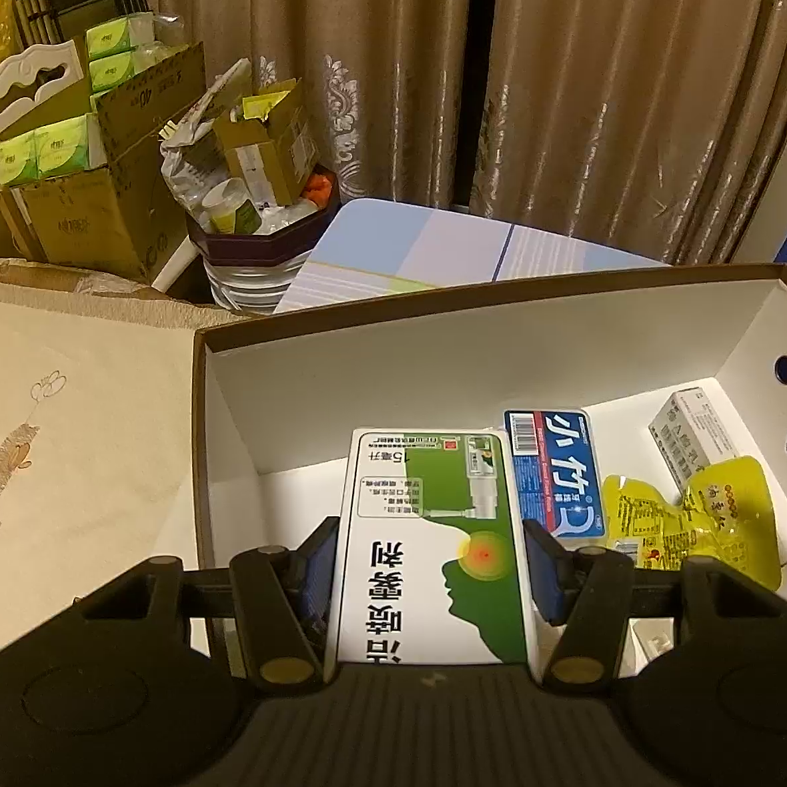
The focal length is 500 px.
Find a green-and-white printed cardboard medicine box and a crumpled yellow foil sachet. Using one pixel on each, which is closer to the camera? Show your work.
Green-and-white printed cardboard medicine box: at (433, 545), depth ≈ 10.6 cm
Crumpled yellow foil sachet: at (693, 525), depth ≈ 23.6 cm
Comparison: 10.6 < 23.6
Closer to the camera: green-and-white printed cardboard medicine box
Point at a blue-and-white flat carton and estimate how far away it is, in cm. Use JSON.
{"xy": [556, 478], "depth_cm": 24.8}
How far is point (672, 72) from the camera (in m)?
0.925
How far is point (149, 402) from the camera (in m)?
0.624
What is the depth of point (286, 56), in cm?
109.4
